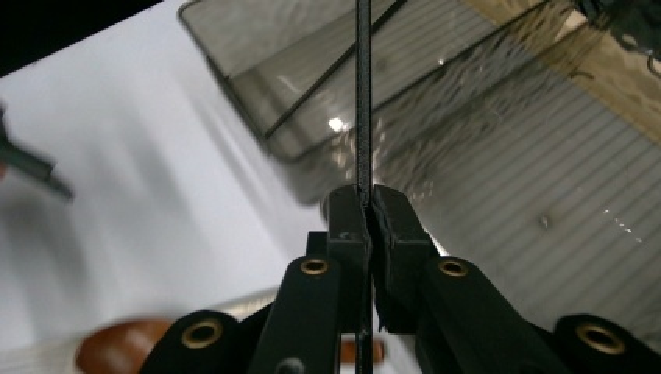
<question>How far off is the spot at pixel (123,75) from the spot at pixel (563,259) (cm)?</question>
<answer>Roughly 40.3 cm</answer>
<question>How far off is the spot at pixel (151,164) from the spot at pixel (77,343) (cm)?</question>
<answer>Roughly 13.9 cm</answer>
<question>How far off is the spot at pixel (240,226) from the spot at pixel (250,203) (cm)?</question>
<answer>Roughly 1.9 cm</answer>
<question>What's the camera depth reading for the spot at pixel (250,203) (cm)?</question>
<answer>Roughly 26.0 cm</answer>
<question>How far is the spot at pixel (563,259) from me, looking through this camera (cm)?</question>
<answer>Roughly 22.1 cm</answer>
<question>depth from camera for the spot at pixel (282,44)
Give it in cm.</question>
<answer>Roughly 31.8 cm</answer>
